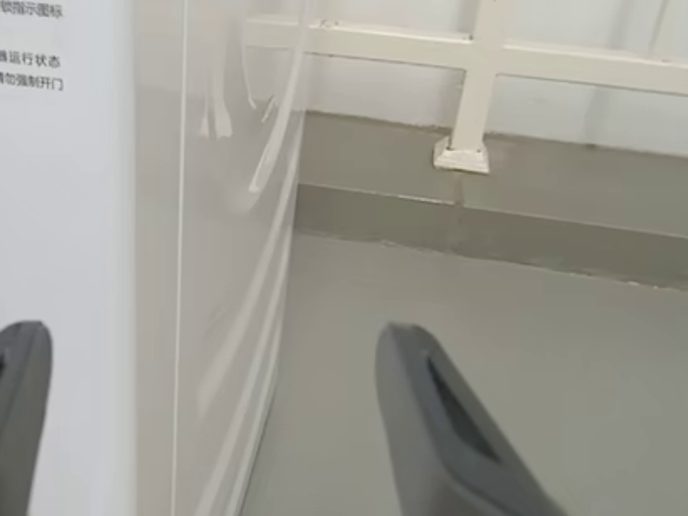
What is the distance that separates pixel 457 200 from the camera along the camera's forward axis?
1.141 meters

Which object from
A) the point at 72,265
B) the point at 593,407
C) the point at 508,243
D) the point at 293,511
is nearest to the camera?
the point at 72,265

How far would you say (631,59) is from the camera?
1.189m

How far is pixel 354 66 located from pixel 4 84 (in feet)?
3.529

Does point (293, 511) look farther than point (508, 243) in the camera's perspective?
No

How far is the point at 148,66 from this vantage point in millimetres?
236

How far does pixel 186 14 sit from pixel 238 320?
26.8 centimetres

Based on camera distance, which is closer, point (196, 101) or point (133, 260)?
point (133, 260)

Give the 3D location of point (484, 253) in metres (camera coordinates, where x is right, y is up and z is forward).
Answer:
(0.180, 0.004, 1.158)

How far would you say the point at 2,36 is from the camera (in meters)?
0.220

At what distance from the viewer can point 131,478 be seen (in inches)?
11.85

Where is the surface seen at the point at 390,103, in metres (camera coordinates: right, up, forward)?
(0.063, 0.235, 1.298)

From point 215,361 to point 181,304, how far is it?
4.34 inches

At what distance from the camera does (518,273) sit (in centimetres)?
113.9

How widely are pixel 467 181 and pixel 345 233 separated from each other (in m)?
0.187

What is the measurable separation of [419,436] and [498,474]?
0.036 ft

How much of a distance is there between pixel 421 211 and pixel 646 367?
33.4cm

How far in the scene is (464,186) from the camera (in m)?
1.180

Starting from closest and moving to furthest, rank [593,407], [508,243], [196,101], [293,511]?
[196,101] → [293,511] → [593,407] → [508,243]

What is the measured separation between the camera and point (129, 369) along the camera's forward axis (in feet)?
0.901

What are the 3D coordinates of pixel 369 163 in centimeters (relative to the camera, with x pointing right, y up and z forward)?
(2.8, 13.4, 120.9)

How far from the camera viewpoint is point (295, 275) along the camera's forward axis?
1.062m
